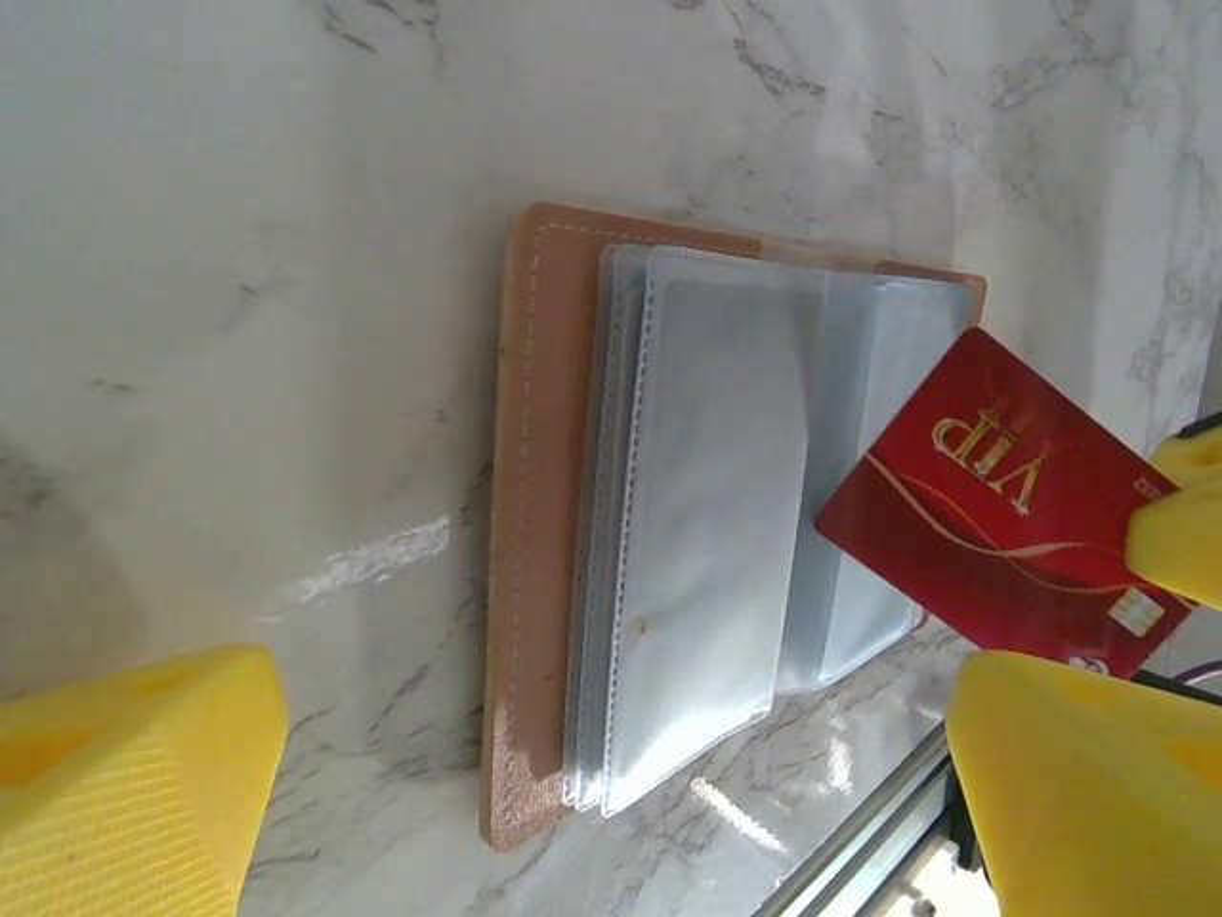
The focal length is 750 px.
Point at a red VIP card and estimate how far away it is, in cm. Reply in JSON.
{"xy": [990, 505], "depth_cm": 15.8}
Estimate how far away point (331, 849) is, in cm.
11.0
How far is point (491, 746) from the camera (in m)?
0.117
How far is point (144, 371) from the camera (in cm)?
8.1
